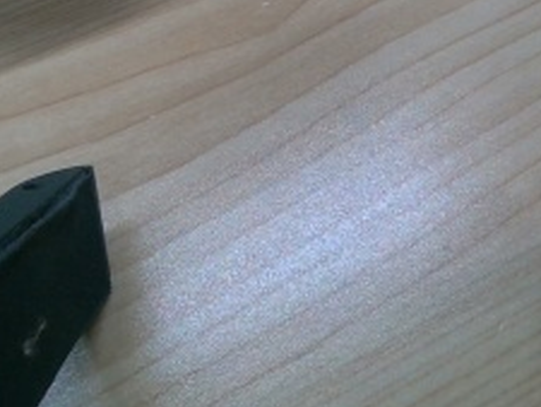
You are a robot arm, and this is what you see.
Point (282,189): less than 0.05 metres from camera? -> nope
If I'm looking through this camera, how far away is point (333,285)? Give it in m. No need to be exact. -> 0.10 metres
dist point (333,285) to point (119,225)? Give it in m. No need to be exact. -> 0.04 metres
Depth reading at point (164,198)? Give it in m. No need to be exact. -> 0.11 metres
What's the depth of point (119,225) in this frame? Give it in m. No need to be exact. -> 0.11 metres
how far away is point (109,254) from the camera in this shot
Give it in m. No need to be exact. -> 0.10 metres
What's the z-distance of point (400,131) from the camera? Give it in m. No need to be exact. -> 0.11 metres
